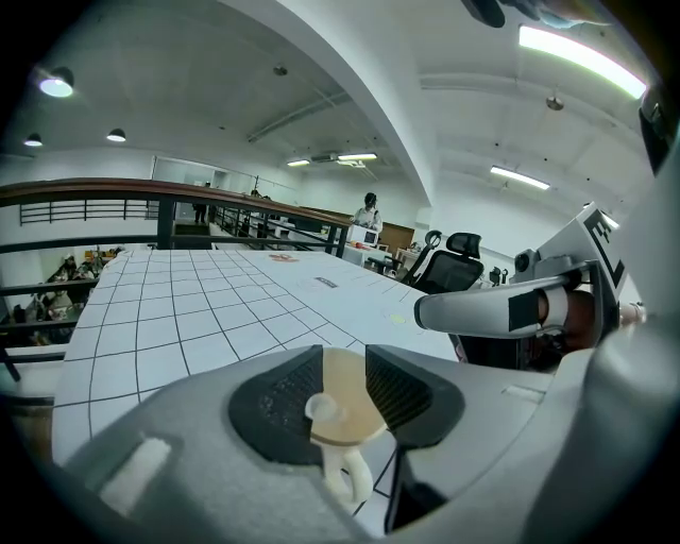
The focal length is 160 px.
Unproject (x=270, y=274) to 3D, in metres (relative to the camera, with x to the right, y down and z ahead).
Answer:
(-0.199, 0.025, 0.453)

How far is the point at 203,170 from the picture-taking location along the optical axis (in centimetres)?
339.1

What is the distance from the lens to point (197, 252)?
0.44 meters

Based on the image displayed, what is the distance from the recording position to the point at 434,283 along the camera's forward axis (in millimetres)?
1101

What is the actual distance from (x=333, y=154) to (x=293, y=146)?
145.3 centimetres

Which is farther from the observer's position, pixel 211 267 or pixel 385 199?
pixel 385 199

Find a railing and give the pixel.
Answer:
(159,189)

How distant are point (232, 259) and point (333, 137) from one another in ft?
13.07

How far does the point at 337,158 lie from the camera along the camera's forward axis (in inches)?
129.17

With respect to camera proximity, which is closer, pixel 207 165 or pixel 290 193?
pixel 207 165

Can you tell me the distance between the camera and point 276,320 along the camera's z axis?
0.899 feet

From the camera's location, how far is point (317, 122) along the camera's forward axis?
8.720ft

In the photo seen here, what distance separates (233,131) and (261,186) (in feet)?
5.96

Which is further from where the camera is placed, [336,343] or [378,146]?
[378,146]

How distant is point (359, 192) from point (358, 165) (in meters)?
0.88

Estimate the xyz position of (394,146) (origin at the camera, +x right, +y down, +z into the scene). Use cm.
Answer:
(62.6, -132.2, 146.7)

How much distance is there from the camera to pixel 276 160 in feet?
14.55

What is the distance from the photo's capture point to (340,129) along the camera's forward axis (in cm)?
274.7
